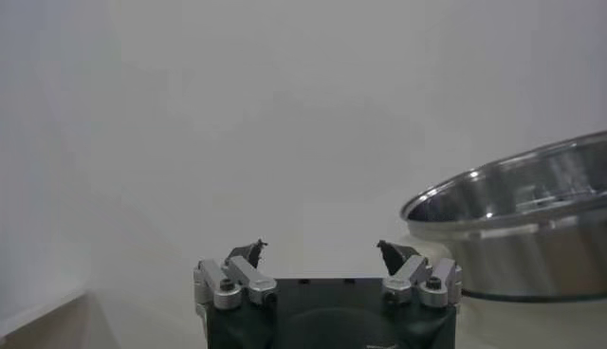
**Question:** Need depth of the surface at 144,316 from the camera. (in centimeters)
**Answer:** 66.0 centimeters

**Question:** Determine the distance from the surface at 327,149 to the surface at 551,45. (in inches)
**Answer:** 21.2 inches

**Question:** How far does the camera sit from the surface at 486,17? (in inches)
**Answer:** 26.0 inches

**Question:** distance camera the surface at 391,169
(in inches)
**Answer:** 26.3 inches

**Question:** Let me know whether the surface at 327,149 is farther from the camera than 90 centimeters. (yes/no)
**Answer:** No

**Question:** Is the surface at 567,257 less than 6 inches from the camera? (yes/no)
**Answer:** No

